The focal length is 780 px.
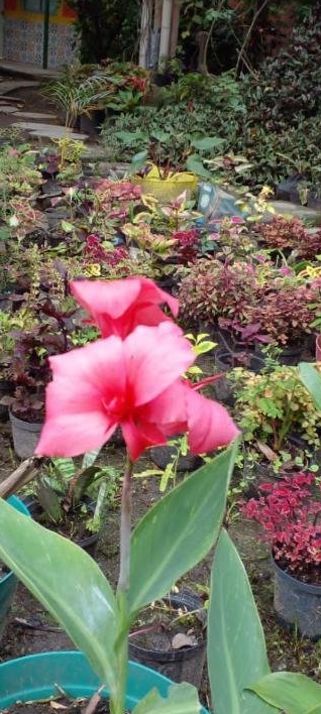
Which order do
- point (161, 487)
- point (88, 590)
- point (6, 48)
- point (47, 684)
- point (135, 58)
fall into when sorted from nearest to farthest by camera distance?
point (88, 590) → point (47, 684) → point (161, 487) → point (135, 58) → point (6, 48)

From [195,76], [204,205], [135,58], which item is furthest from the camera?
[135,58]

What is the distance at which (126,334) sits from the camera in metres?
0.89

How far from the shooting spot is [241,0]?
10.0 metres

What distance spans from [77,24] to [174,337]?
457 inches

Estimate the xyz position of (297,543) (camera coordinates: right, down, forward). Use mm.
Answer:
(415, 565, 2336)

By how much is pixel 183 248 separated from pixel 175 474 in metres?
2.05

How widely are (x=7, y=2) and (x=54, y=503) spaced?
14935mm

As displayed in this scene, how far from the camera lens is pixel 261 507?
9.75ft

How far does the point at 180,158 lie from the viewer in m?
7.28

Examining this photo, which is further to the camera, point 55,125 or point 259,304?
point 55,125

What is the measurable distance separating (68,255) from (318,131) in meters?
4.05

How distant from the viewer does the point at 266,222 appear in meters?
5.75

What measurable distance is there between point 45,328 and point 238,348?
1.20 m

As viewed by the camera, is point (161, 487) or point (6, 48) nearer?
point (161, 487)

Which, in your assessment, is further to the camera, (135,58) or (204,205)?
(135,58)

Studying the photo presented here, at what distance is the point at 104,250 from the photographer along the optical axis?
4.20 meters

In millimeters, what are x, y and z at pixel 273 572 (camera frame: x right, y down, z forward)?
(391, 749, 2675)

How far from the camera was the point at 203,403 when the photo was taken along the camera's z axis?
2.68ft

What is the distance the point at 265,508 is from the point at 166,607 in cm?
45

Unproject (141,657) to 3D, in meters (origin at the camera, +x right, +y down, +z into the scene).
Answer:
(-0.05, 0.76, 1.93)

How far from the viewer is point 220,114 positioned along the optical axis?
8.25 m

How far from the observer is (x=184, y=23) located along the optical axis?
10227 mm
